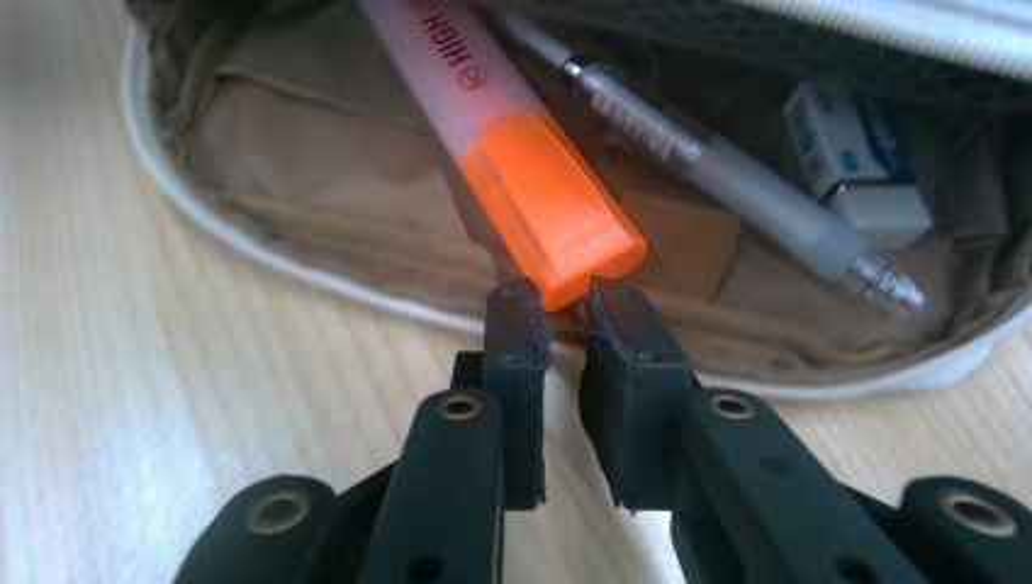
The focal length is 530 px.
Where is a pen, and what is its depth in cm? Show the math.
Position in the image: (707, 161)
Opposite edges: (696, 186), (727, 142)
Size in the image = √((727 − 696)² + (186 − 142)²) = 54 px
Physical size ≈ 1.1 cm
Distance from the camera = focal length × physical size ÷ size in the image = 530 × 1.1 ÷ 54 = 10.8 cm
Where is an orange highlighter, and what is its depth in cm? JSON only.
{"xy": [568, 232], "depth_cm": 9.5}
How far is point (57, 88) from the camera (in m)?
0.162
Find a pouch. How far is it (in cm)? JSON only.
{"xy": [290, 152], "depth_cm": 13.4}
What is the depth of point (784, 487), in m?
0.055
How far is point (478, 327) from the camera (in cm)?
11.6
